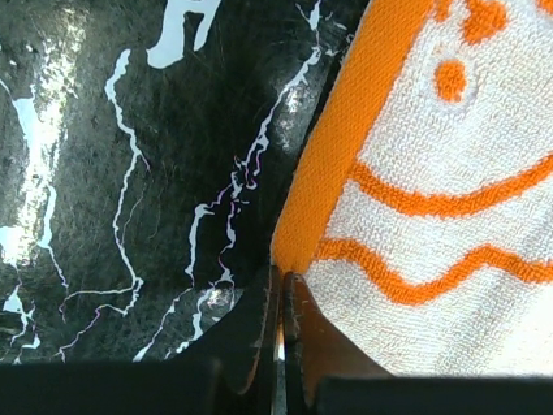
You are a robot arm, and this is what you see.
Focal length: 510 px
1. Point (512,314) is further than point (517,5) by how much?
about 36 millimetres
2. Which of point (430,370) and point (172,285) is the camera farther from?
point (430,370)
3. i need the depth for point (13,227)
about 135 millimetres
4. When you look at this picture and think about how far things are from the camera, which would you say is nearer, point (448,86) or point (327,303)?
point (327,303)
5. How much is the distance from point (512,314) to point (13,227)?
about 157 millimetres
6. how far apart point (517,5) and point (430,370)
about 119 millimetres
